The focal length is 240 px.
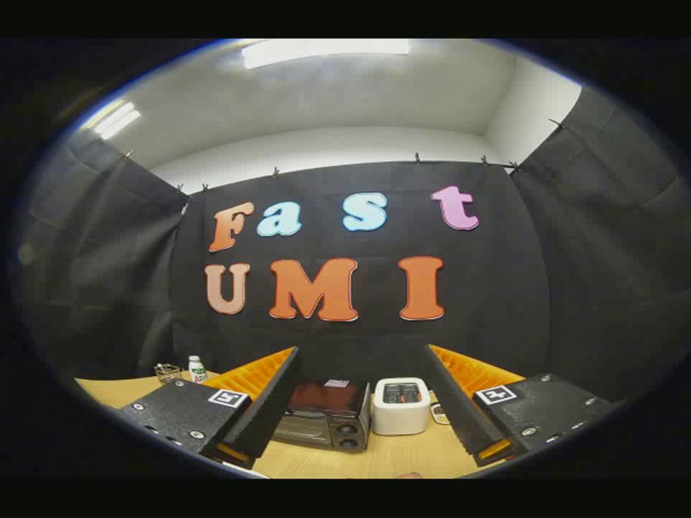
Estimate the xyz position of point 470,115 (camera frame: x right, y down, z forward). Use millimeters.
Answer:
(1362, -1911, 1903)

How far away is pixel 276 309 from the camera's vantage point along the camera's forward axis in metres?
0.925

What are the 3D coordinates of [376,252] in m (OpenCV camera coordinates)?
(0.121, -0.028, 0.926)

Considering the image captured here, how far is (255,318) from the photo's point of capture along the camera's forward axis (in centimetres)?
93.0

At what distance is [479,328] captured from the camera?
0.764 metres

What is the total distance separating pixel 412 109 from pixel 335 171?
5.733 feet

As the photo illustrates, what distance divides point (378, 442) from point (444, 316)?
1.955 ft

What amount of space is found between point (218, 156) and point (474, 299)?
9.352 feet

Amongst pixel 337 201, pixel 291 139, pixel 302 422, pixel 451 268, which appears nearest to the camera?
pixel 302 422

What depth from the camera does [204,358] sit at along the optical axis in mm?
915

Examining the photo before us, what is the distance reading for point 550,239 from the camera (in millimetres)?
744

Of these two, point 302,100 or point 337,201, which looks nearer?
point 337,201

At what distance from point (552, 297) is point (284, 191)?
53.94 inches

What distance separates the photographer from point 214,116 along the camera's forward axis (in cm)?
177.2

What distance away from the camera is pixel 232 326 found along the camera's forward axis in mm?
940

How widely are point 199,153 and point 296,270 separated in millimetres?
2606

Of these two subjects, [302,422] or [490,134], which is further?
[490,134]

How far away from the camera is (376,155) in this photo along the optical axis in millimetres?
2028

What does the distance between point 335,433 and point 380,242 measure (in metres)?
0.784

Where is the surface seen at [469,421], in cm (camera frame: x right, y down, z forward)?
(4.8, 7.5, 6.2)

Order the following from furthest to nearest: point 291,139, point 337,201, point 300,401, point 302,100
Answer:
point 291,139 → point 302,100 → point 337,201 → point 300,401

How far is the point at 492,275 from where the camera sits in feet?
2.675

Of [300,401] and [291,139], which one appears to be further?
[291,139]
